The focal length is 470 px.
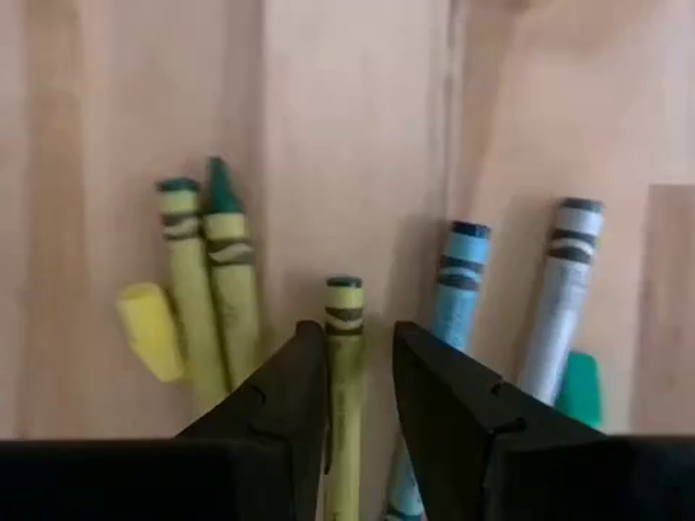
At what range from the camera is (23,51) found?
10.2 cm

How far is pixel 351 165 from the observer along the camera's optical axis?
4.18 inches

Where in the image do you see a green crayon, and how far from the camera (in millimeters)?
[213, 275], 105 millimeters

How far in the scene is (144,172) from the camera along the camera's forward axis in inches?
4.16

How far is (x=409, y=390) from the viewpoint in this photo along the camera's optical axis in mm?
91

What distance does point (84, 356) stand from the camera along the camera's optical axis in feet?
0.361

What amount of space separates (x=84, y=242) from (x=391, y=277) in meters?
0.073

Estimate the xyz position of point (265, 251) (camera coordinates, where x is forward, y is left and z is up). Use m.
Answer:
(0.108, 0.019, 0.002)

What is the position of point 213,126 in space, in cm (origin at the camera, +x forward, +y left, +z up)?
(10.5, 3.0, 3.0)

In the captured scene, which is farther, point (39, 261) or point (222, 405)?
point (39, 261)

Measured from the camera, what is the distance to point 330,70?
104mm

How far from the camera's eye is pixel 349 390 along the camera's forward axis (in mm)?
104

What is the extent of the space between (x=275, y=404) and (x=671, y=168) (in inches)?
3.95

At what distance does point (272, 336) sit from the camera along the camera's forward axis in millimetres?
110

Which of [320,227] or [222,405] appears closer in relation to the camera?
[222,405]

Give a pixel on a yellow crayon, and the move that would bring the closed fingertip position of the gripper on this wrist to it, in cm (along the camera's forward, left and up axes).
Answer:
(345, 310), offset (-0.6, 0.5, 0.7)

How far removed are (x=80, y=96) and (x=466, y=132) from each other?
0.289 feet

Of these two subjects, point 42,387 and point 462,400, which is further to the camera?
point 42,387

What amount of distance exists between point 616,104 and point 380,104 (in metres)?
0.052
